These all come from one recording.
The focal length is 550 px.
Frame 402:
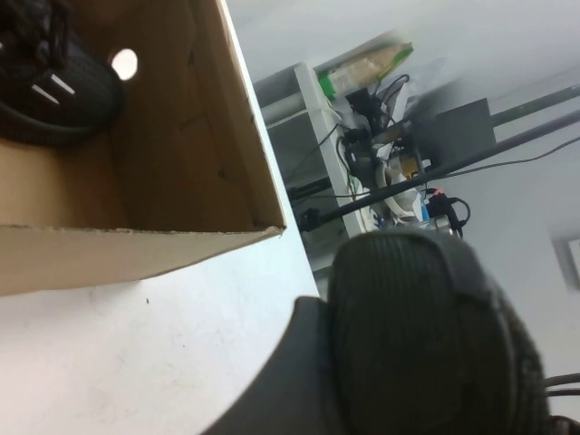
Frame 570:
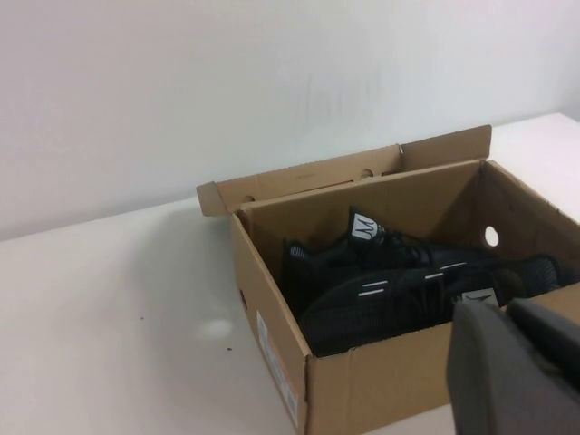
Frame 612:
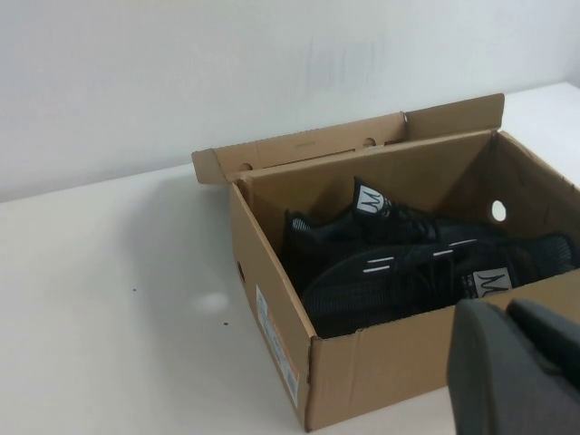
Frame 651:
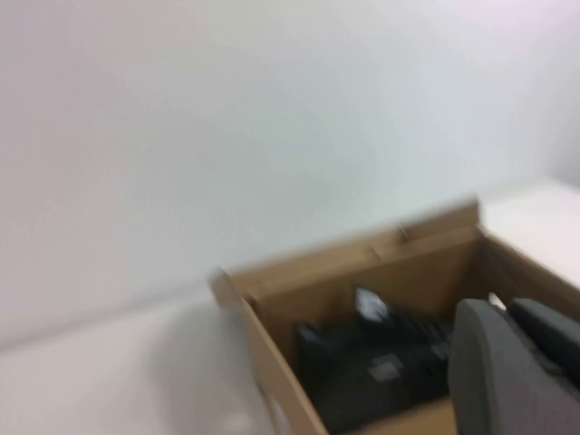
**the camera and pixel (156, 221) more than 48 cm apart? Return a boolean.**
True

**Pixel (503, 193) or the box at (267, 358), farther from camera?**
Pixel (503, 193)

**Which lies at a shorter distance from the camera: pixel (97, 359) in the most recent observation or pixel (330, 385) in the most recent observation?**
Pixel (330, 385) in the most recent observation

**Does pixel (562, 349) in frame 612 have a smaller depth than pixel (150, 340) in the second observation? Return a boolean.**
True

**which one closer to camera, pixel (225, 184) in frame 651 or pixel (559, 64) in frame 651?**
Pixel (225, 184) in frame 651

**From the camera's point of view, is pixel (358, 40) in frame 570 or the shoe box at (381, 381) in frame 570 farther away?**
Pixel (358, 40) in frame 570

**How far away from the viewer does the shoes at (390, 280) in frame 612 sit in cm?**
About 48.7 cm

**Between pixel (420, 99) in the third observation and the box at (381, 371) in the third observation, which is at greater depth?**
Pixel (420, 99) in the third observation

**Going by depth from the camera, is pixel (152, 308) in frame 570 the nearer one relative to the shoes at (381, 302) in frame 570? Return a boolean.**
False

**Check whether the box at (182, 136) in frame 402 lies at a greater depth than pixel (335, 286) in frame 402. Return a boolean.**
True

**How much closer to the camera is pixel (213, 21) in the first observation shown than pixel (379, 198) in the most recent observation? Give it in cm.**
53.4 cm

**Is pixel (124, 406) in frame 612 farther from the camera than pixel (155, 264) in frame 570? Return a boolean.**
False

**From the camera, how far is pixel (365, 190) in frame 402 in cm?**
About 133.7 cm

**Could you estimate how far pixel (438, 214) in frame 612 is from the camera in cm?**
About 66.0 cm

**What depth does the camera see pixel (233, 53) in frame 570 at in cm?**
About 70.0 cm

